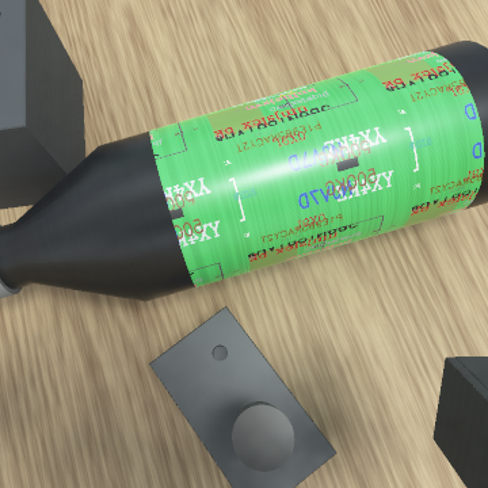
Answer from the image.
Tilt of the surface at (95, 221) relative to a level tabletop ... 29 deg
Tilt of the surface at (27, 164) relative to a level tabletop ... 90 deg
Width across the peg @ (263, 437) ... 20 millimetres
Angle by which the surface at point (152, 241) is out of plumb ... 53 deg
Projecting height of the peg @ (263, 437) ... 36 millimetres
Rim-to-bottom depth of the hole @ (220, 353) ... 5 millimetres
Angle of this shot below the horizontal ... 74 deg
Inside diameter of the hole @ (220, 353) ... 6 millimetres
